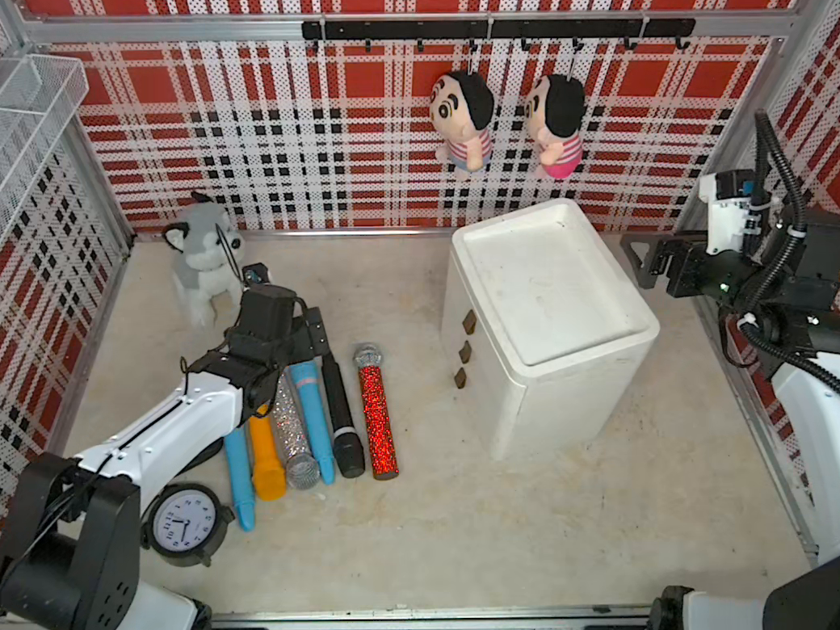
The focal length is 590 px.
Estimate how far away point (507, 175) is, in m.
1.20
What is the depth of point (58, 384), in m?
1.04
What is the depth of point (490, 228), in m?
0.89
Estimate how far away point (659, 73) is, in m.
1.01
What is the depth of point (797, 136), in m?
0.95
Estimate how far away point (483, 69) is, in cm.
100.7
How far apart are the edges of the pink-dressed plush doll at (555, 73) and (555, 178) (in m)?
0.17
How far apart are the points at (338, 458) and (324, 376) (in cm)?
15.2
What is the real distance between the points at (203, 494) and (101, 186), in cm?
64.0
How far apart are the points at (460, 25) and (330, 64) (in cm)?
22.5
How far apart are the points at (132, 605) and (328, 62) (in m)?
0.82
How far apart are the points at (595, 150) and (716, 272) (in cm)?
55.3
